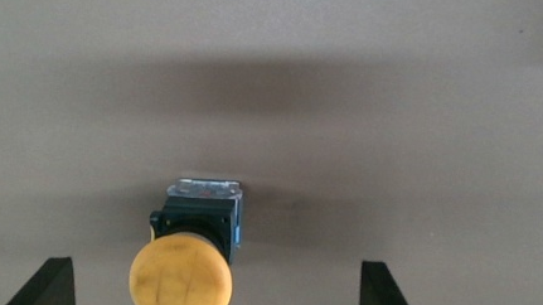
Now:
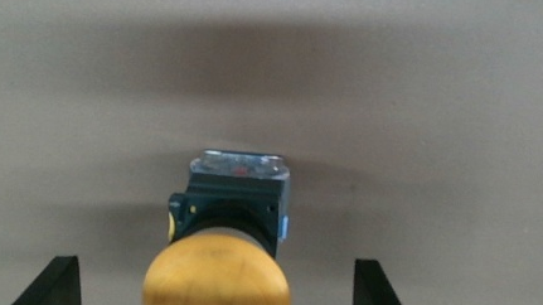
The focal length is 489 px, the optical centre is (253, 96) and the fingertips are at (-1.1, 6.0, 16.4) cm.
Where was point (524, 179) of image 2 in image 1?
[428, 192]
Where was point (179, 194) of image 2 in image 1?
[158, 212]
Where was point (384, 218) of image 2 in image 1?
[319, 226]
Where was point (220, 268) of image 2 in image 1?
[182, 258]
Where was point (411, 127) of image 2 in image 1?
[338, 153]
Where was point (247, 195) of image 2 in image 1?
[208, 211]
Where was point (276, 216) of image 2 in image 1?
[229, 225]
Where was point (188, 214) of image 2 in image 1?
[164, 226]
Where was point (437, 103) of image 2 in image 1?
[359, 133]
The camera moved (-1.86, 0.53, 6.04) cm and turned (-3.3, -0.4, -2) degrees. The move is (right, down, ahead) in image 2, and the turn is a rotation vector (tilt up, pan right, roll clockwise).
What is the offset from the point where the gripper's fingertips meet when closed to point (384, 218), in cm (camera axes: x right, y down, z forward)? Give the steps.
Same point in image 1: (319, 226)
Lens distortion: small
With the camera's turn undone = (319, 226) rotated by (3.3, 0.4, 2) degrees = (318, 199)
Parallax in x = 318 − 384 = -66 px
Pixels from centre = 318 − 253 = 65 px
Depth = (focal length × move right − pixels from centre × move ahead) / parallax = (489 × (-1.86) − 65 × 6.04) / (-66) = (-909.54 − 392.6) / (-66) = -1302.14 / (-66) = 19.7 cm
Right of the camera = (x − centre x) × depth / focal length = (384 − 253) × 19.7 / 489 = 5.3 cm
Down from the camera = (y − centre y) × depth / focal length = (218 − 96) × 19.7 / 489 = 4.9 cm
Offset = (right, down, depth) − fingertips = (5.3, 4.9, 19.7) − (-1.1, 6.0, 16.4) = (6.4, -1.1, 3.3) cm
Is that point where the fingertips would close? no
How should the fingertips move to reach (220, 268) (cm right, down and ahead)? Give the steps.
Same point in image 1: (182, 258)
Lens distortion: small
With the camera's turn undone = (182, 258) rotated by (3.3, 0.4, 2) degrees = (182, 225)
Parallax in y = 225 − 268 = -43 px
Pixels from centre = 225 − 96 = 129 px
Depth = (focal length × move down − pixels from centre × move ahead) / parallax = (489 × 0.53 − 129 × 6.04) / (-43) = (259.17 − 779.16) / (-43) = -519.99 / (-43) = 12.1 cm
Right of the camera = (x − centre x) × depth / focal length = (220 − 253) × 12.1 / 489 = -0.8 cm
Down from the camera = (y − centre y) × depth / focal length = (268 − 96) × 12.1 / 489 = 4.3 cm
Offset = (right, down, depth) − fingertips = (-0.8, 4.3, 12.1) − (-1.1, 6.0, 16.4) = (0.3, -1.7, -4.3) cm
Is that point where the fingertips would close? no
